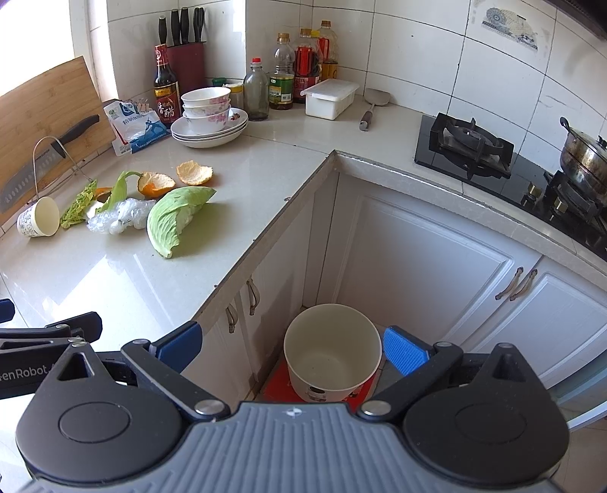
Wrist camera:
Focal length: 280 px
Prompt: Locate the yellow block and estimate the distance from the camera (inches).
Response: The camera can't see the yellow block from here.

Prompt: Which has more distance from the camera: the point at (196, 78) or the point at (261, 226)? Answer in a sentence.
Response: It's the point at (196, 78).

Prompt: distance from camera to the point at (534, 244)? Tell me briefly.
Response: Maybe 18.9 in.

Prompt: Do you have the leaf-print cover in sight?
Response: no

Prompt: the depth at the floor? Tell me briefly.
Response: About 42.2 in from the camera.

